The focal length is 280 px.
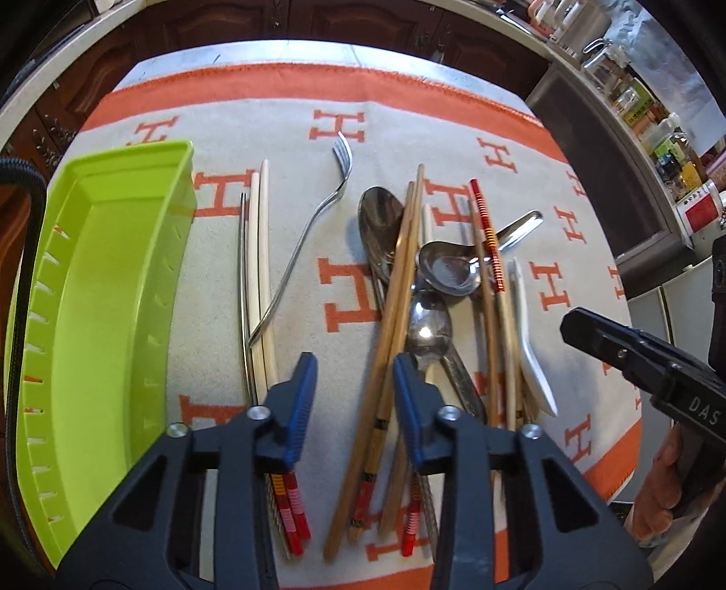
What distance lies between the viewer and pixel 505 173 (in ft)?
0.801

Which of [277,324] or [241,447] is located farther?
[277,324]

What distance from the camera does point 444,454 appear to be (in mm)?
64

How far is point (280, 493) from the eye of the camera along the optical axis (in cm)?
11.1

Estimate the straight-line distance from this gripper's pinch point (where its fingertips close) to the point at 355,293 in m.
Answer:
0.044

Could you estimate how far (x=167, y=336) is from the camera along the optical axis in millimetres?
126

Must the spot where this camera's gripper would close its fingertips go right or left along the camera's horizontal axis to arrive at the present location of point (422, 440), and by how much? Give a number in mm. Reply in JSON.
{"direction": "right", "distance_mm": 19}

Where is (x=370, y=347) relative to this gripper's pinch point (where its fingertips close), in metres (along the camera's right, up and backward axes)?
(0.008, 0.000, -0.023)

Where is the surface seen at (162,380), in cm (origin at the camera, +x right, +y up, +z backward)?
(-10.2, -5.0, -11.5)

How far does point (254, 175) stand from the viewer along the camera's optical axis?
17.3 cm

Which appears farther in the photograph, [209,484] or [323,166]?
[323,166]

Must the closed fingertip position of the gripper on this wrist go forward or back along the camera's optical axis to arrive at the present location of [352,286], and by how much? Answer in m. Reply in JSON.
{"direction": "forward", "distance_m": 0.033}

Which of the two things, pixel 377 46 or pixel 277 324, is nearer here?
pixel 277 324

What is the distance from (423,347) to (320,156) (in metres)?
0.153

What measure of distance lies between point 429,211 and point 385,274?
67mm

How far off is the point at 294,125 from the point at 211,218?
0.108m

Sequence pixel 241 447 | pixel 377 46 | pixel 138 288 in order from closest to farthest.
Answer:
pixel 241 447 → pixel 138 288 → pixel 377 46

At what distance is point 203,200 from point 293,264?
0.080 meters

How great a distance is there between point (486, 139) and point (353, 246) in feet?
0.731

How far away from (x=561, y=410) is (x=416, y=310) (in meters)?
0.160

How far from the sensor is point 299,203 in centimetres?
17.6

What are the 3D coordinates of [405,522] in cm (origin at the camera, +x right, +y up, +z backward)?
(2.9, -14.0, -11.8)

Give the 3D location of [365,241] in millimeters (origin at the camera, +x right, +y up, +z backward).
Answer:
(5, 25, -158)

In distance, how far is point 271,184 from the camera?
0.177 meters

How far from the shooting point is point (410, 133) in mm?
228

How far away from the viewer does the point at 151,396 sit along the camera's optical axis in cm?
10.0

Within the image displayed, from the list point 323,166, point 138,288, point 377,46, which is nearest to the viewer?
point 138,288
